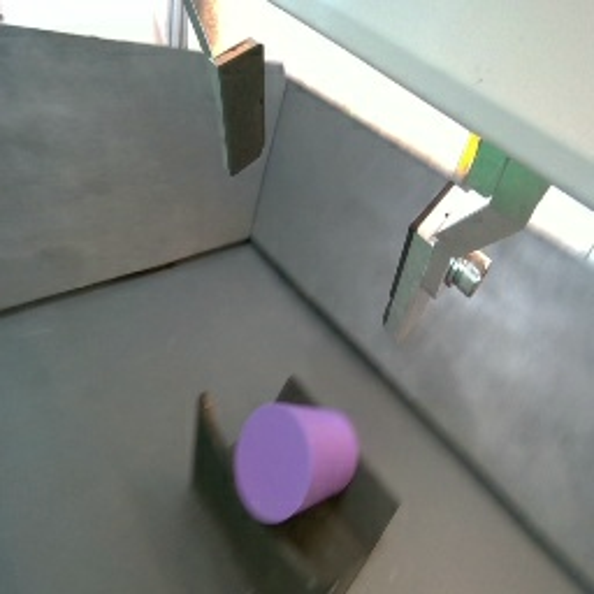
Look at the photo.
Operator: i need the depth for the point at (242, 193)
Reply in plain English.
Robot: The camera sees the point at (242, 193) at a depth of 523 mm.
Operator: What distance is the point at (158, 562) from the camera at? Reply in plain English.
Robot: Looking through the camera, the point at (158, 562) is about 241 mm away.
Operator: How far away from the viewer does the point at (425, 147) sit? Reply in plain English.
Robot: The z-distance from the camera to the point at (425, 147) is 538 mm.
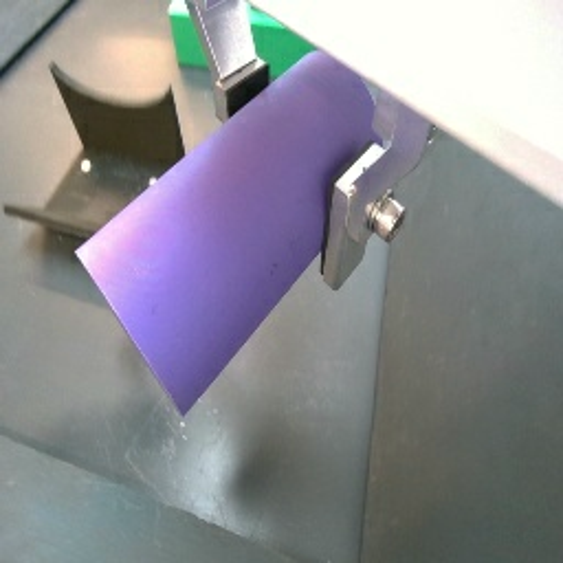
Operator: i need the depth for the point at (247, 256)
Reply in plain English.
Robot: The camera sees the point at (247, 256) at a depth of 108 mm.
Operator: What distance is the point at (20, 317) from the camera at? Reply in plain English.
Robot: Looking through the camera, the point at (20, 317) is about 285 mm away.
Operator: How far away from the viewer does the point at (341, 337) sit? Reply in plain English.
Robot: The z-distance from the camera to the point at (341, 337) is 274 mm.
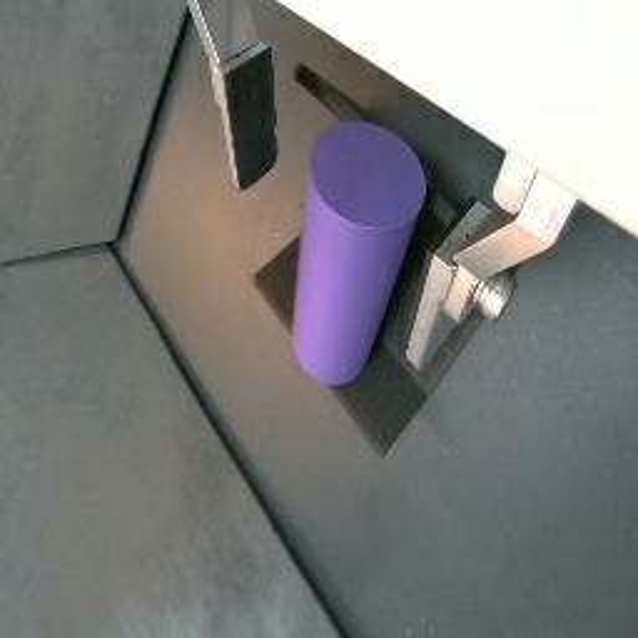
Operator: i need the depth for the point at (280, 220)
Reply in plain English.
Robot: The camera sees the point at (280, 220) at a depth of 289 mm.
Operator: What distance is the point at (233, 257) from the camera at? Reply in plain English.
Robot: Looking through the camera, the point at (233, 257) is about 316 mm away.
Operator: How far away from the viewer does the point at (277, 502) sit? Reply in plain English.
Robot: The z-distance from the camera to the point at (277, 502) is 315 mm.
